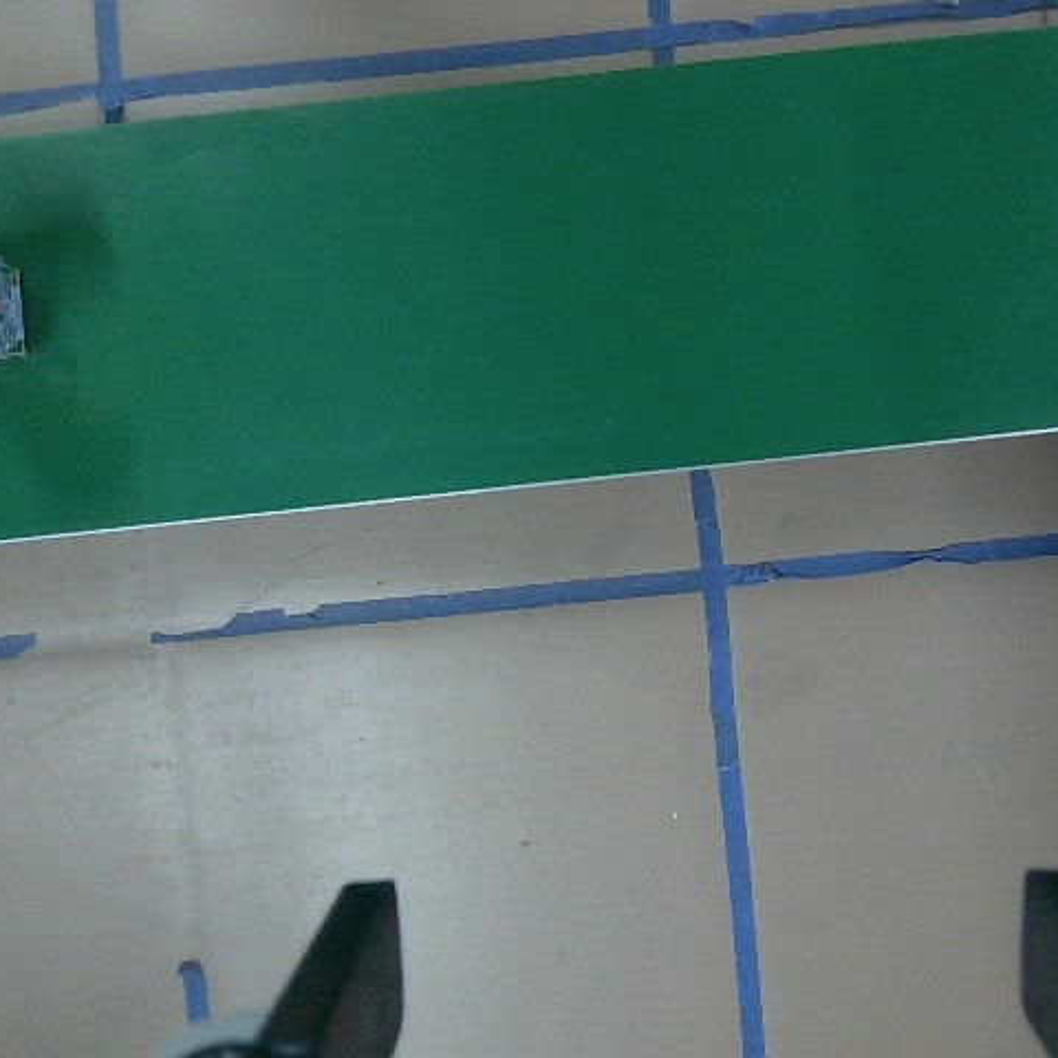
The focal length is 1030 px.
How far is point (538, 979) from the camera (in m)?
0.461
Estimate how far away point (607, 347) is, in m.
0.383
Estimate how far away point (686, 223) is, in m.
0.383
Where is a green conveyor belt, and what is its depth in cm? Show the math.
Location: (968, 236)
Opposite edges: (602, 75), (644, 469)
Size in pixels = √((644 − 602)² + (469 − 75)²) = 396 px
Actual size ≈ 14.8 cm
Distance from the camera = focal length × actual size ÷ size in pixels = 1030 × 14.8 ÷ 396 = 38.5 cm
